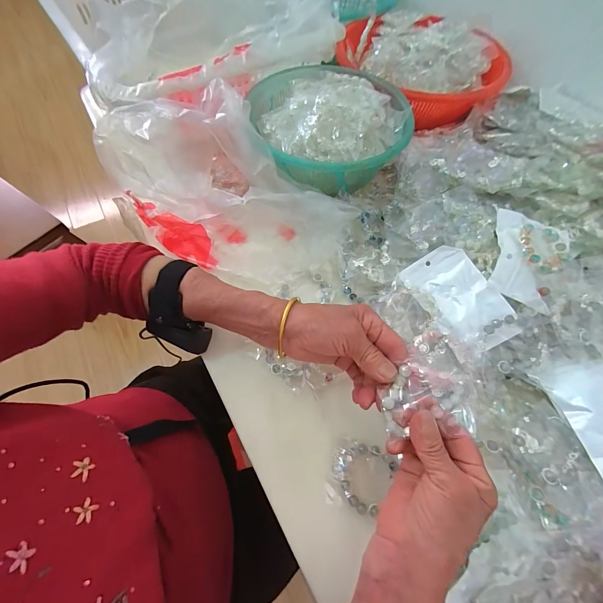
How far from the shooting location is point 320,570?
0.806 feet

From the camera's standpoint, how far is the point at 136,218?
390 millimetres

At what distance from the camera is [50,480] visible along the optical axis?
0.19 meters

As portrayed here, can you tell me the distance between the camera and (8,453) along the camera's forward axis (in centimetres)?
17.8

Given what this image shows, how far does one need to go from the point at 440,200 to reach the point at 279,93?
0.30 meters

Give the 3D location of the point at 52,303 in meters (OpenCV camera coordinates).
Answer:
(-0.217, 0.002, 0.245)

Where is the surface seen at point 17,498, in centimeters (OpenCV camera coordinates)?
(-17.5, 12.2, 17.3)

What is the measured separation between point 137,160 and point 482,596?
549 millimetres

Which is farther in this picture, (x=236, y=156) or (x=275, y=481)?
(x=236, y=156)

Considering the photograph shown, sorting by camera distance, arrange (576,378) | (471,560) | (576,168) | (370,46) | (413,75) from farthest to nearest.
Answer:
(370,46) > (413,75) > (576,168) > (576,378) > (471,560)

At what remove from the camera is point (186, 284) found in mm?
276

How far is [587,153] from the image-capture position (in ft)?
1.34

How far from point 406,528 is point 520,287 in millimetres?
265

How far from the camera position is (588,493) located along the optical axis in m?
0.26

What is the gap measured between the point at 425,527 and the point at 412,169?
1.406 ft

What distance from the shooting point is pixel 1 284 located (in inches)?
8.28

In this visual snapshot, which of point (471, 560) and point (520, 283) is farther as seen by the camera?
point (520, 283)

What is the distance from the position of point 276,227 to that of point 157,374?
0.35 meters

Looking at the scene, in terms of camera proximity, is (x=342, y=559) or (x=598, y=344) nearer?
(x=342, y=559)

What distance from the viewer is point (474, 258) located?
1.104ft

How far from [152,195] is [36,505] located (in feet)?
1.11

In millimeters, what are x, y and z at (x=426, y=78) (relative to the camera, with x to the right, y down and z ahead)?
(205, -365, 460)

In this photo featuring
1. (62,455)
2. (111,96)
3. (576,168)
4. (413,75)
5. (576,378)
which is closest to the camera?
(62,455)
